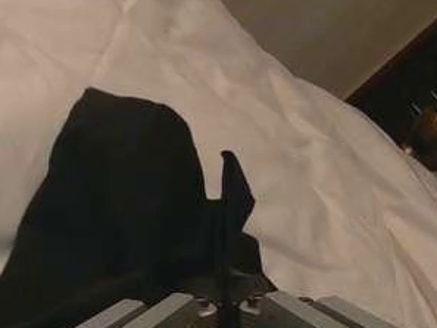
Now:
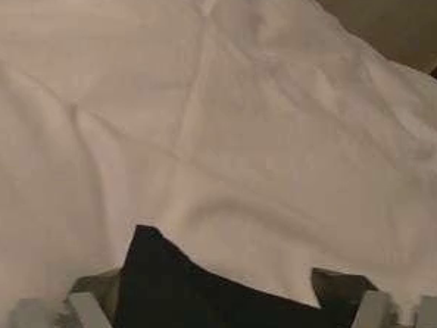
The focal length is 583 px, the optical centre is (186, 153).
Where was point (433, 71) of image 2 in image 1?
[347, 97]
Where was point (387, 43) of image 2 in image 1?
[308, 69]
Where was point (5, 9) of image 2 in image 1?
out of view
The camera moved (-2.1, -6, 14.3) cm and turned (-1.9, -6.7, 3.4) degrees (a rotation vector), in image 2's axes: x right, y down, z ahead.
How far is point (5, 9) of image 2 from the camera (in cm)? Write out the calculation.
Match in image 1: out of view, so can't triangulate
Depth by eye ~ 30.2 cm
